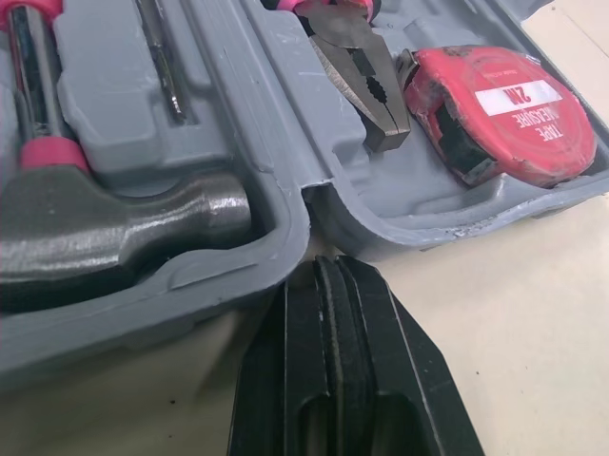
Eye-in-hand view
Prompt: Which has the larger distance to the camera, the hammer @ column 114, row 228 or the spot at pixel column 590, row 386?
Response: the spot at pixel column 590, row 386

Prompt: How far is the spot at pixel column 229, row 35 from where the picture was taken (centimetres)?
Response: around 10.5 centimetres

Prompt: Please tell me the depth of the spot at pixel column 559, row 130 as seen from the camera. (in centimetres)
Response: around 12.6 centimetres

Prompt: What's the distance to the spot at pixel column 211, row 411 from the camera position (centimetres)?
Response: around 8.3 centimetres

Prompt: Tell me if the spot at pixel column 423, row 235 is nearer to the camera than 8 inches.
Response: yes

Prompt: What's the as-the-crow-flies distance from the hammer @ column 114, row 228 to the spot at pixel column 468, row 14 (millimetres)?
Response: around 177 millimetres

